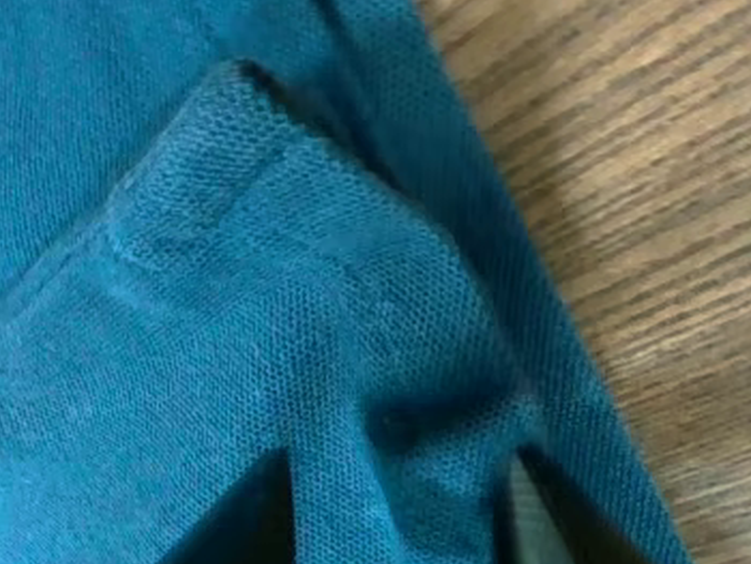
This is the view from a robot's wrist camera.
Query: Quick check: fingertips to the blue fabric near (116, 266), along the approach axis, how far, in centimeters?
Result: around 3.6 centimeters
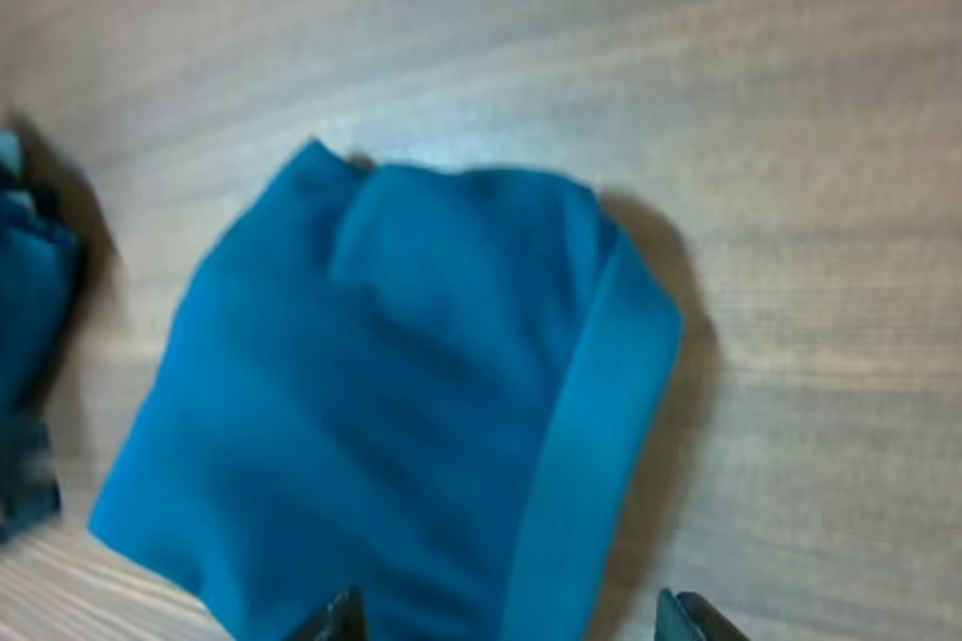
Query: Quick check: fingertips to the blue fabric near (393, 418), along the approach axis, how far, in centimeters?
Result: around 18.2 centimeters
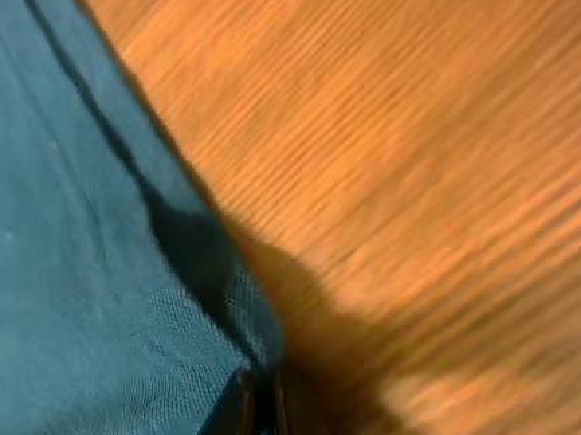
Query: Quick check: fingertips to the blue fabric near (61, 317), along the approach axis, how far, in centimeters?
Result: around 2.9 centimeters
